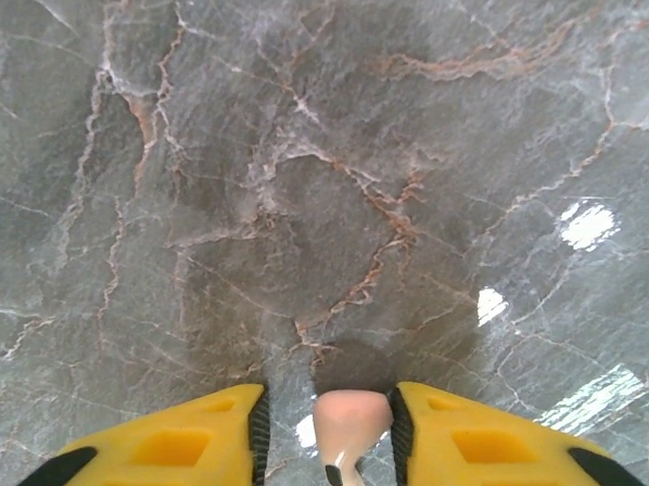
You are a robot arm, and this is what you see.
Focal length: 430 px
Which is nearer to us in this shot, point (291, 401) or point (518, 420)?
point (518, 420)
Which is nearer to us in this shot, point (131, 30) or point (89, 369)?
point (131, 30)
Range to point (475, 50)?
approximately 68 mm
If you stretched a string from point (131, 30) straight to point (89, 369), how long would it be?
approximately 69 mm
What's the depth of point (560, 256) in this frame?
approximately 80 mm
